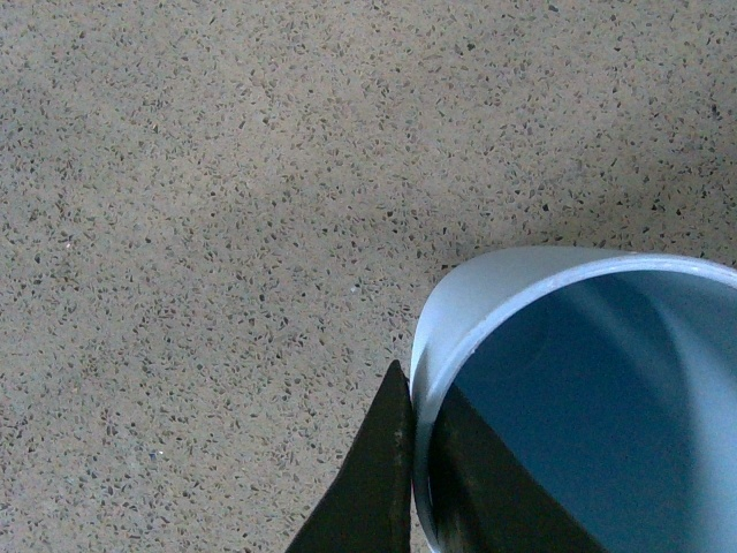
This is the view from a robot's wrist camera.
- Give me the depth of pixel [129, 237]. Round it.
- 0.20 metres.
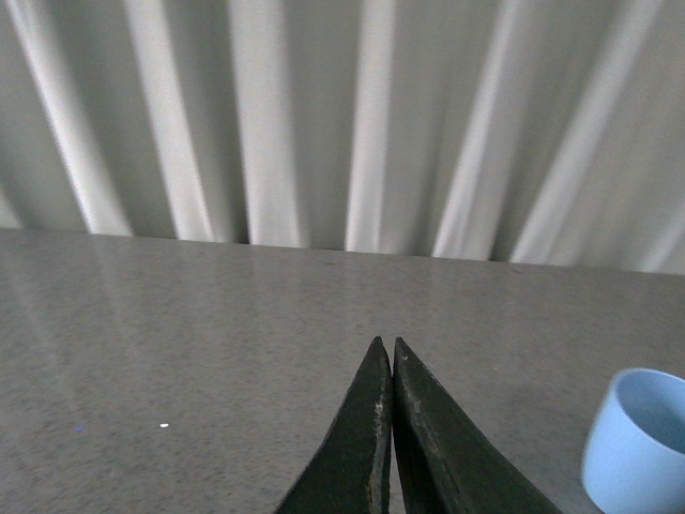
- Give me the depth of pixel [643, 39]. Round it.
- 0.46 metres.
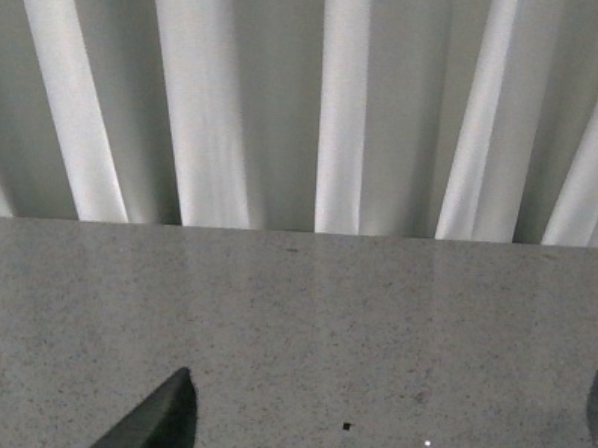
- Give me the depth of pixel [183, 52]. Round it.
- 0.58 metres.
